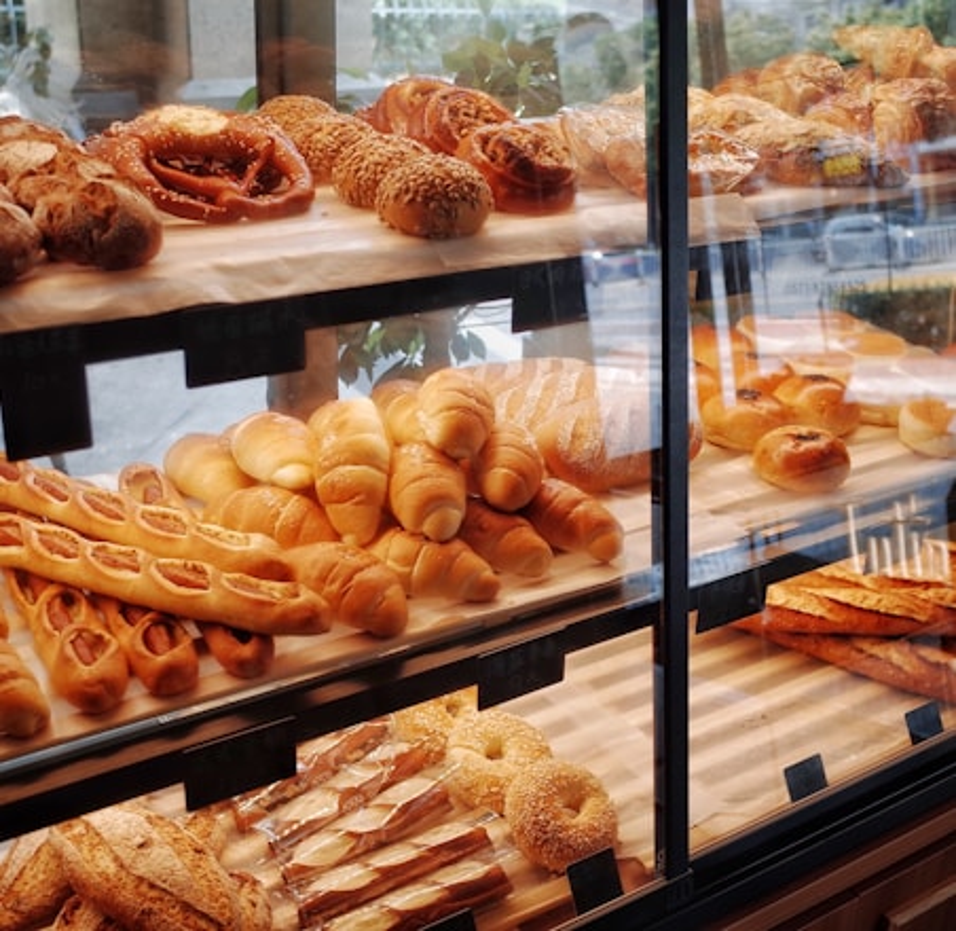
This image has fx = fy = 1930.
<question>Hey, how wide's the croissant seen at (352, 466)?
[1] 0.12 meters [2] 0.06 meters</question>
<answer>2</answer>
<question>Compute the depth of the croissant seen at (352, 466) in camera coordinates.
[1] 0.81 meters [2] 1.53 meters</question>
<answer>2</answer>
<question>How long is the price tag seen at (242, 343) please?
[1] 0.08 meters [2] 0.03 meters [3] 0.05 meters [4] 0.15 meters</question>
<answer>1</answer>
<question>How much distance separates the camera from the price tag seen at (242, 343)?
[1] 1.36 meters [2] 4.40 meters [3] 7.92 meters [4] 2.44 meters</question>
<answer>1</answer>
